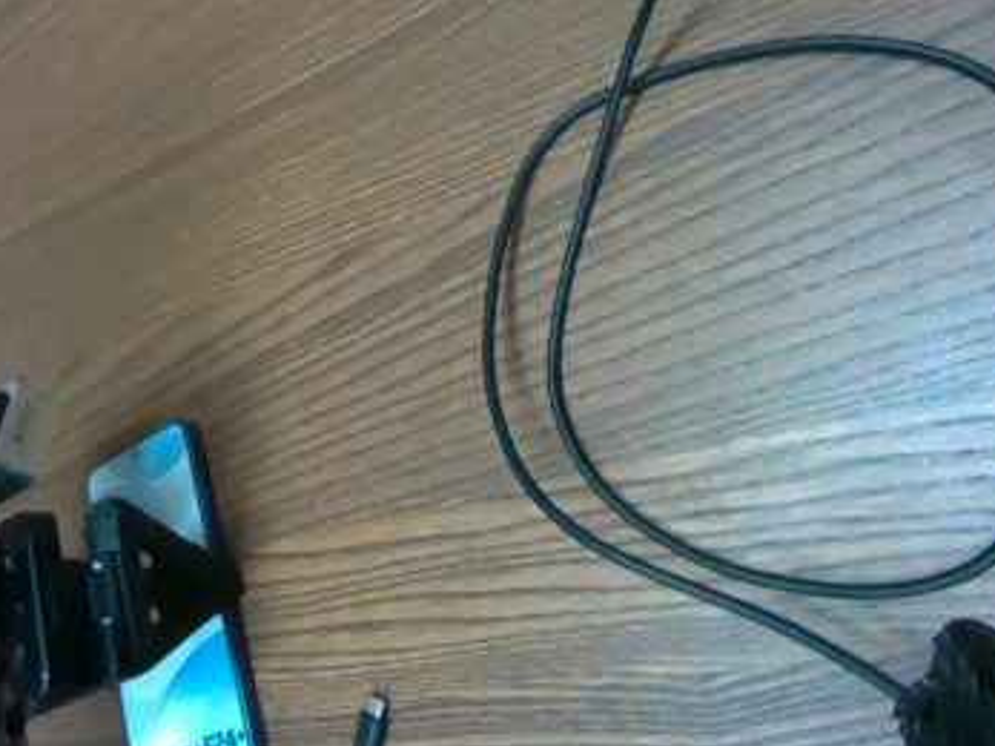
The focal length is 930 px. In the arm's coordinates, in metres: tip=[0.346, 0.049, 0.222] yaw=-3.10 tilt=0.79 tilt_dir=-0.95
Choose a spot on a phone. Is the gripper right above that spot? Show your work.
Phone: pixel (190, 698)
Where the gripper would land: (831, 569)
Offset right in the image: about -0.267 m
Offset up in the image: about -0.064 m
Image right, in the arm's axes = (cos(yaw), sin(yaw)) = (cos(-3.10), sin(-3.10)) = (-0.999, -0.042)
Image up, in the arm's axes = (-sin(yaw), cos(yaw)) = (0.042, -0.999)
Move = offset right * image right + offset up * image up = -0.267 * (-0.999, -0.042) + (-0.064) * (0.042, -0.999) = (0.264, 0.075) m
Target = tip + move = (0.346, 0.049) + (0.264, 0.075) = (0.610, 0.124) m
Length of the move = sqrt(0.264^2 + 0.075^2) = 0.274 m
Lined up (within 0.02 m)? 0.274 >= 0.02, so no
